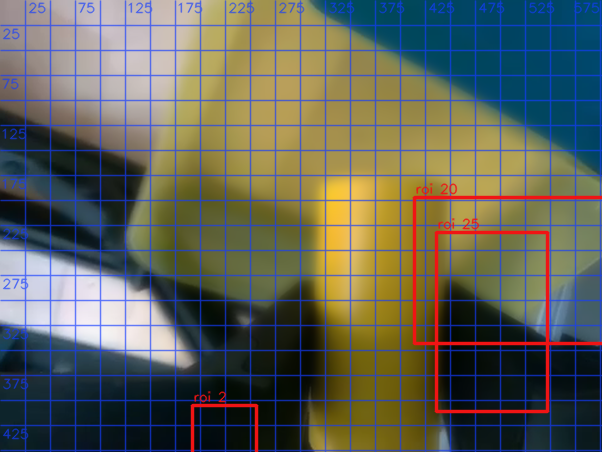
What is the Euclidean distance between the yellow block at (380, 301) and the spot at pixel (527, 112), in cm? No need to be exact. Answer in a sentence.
The yellow block at (380, 301) and the spot at pixel (527, 112) are 12 cm apart.

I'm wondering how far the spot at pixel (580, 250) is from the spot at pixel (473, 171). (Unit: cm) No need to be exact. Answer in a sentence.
distance from the spot at pixel (473, 171) to the spot at pixel (580, 250) is roughly 7 cm

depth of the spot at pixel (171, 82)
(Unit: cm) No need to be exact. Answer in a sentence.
The camera's distance to the spot at pixel (171, 82) comes out to 20 cm.

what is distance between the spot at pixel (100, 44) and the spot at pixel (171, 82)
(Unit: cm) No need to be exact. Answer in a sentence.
The estimated distance from the spot at pixel (171, 82) to the spot at pixel (100, 44) is 3 cm.

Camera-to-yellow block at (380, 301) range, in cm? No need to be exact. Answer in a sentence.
The z-distance from the camera to the yellow block at (380, 301) is 8 cm.

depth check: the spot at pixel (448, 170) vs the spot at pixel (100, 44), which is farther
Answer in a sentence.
In this photo, of the spot at pixel (448, 170) and the spot at pixel (100, 44), the more distant one is the spot at pixel (448, 170).

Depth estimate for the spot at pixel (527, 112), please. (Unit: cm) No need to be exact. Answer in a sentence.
The distance between the lens and the spot at pixel (527, 112) is 16 cm.

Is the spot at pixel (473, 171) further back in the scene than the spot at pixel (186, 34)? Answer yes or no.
Yes

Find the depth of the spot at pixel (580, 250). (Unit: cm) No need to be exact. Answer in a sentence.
The camera sees the spot at pixel (580, 250) at a depth of 18 cm.

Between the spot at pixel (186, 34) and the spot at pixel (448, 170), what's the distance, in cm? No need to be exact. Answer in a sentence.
A string stretched from the spot at pixel (186, 34) to the spot at pixel (448, 170) would measure 15 cm.

